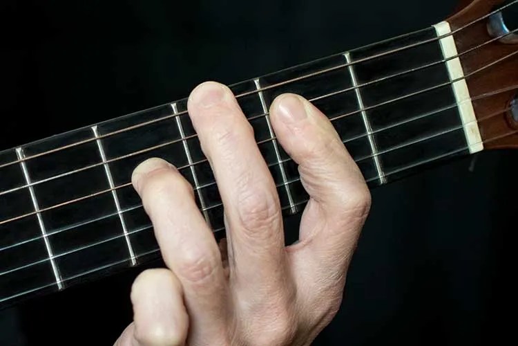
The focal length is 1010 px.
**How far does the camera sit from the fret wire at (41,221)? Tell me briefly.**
Relative to the camera, the fret wire at (41,221) sits at a depth of 0.383m.

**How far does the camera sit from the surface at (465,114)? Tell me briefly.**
Relative to the camera, the surface at (465,114) sits at a depth of 0.408m.

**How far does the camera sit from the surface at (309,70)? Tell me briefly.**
Relative to the camera, the surface at (309,70) sits at a depth of 0.396m.

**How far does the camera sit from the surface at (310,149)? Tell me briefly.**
Relative to the camera, the surface at (310,149) sits at a depth of 0.376m.

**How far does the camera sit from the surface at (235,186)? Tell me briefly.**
Relative to the camera, the surface at (235,186) sits at a depth of 0.366m.

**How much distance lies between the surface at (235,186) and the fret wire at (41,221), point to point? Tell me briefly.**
The distance separating the surface at (235,186) and the fret wire at (41,221) is roughly 0.077m.

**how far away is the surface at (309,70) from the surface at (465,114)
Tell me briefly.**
The surface at (465,114) and the surface at (309,70) sit about 0.067m from each other.

